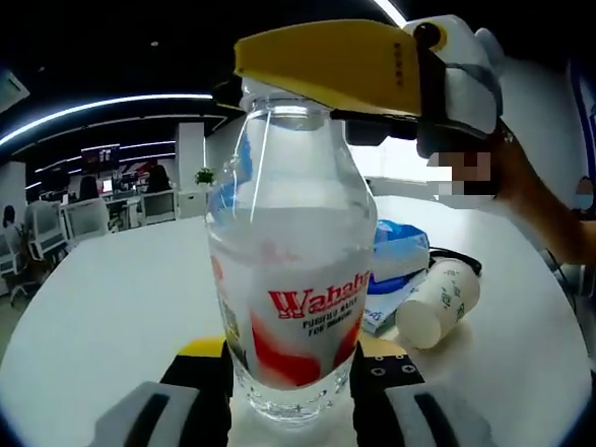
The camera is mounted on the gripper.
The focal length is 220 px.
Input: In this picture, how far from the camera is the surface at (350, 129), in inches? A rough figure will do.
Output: Maybe 5 in.
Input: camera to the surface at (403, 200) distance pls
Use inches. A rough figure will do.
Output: Looks like 58 in.
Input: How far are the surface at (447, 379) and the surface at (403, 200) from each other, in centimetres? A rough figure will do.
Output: Roughly 153 cm in a straight line.
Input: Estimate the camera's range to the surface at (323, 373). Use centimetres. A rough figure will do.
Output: The depth is 7 cm.
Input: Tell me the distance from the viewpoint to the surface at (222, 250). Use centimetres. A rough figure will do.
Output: It's roughly 6 cm from the lens.
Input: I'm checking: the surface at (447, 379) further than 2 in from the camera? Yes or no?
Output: Yes.
